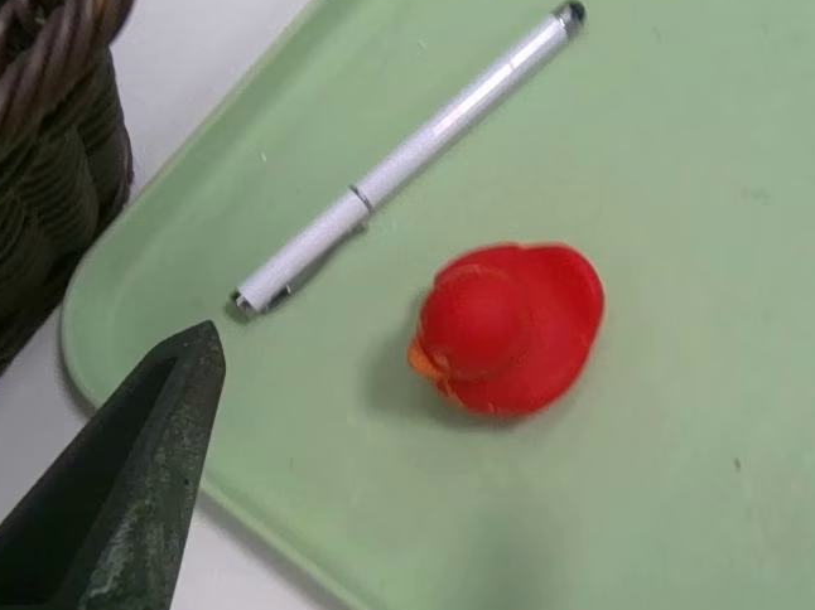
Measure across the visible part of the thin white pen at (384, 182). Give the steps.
Real span: about 14.0 cm
Edges: (240, 311), (583, 6)
Apparent span = sqrt((583 - 240)^2 + (311 - 6)^2) = 459 px
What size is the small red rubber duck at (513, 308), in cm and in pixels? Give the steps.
Real span: about 4.6 cm
Edges: (478, 413), (535, 245)
Apparent span = sqrt((535 - 478)^2 + (413 - 245)^2) = 177 px
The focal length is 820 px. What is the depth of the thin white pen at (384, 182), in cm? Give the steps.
Depth = focal length * real span / apparent span = 820 * 14.0 / 459 = 25.0 cm
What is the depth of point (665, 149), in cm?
23.9
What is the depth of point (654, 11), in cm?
25.3
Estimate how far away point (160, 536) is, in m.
0.093
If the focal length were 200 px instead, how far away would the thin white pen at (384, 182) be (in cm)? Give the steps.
Depth = focal length * real span / apparent span = 200 * 14.0 / 459 = 6.1 cm
